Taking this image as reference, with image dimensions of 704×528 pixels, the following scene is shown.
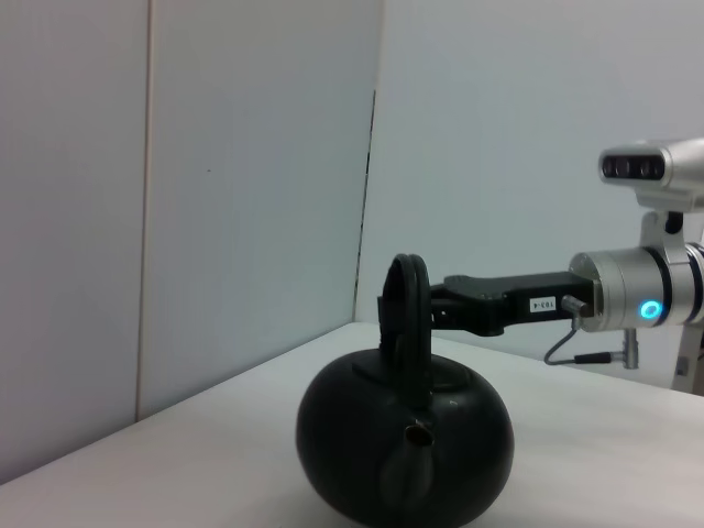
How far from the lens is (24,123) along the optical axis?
0.434m

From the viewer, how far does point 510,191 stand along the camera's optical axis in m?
0.819

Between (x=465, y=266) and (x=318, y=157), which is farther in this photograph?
(x=465, y=266)

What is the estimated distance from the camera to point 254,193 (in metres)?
0.669

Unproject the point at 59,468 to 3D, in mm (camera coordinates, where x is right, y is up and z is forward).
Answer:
(-204, -144, 485)

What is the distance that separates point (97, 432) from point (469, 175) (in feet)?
1.723

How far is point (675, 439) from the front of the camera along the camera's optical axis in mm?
618

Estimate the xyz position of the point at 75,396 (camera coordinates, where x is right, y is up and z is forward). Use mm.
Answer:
(-203, -98, 510)

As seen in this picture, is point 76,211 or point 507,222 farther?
point 507,222

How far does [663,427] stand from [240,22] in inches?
21.52

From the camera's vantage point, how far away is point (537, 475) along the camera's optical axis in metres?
0.530

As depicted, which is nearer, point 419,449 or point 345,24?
point 419,449

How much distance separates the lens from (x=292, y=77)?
0.693m

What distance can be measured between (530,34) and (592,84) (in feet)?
0.303

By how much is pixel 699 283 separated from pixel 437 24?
1.649 ft

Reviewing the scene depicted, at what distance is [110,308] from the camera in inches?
20.68

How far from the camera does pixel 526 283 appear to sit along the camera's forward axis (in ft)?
1.509
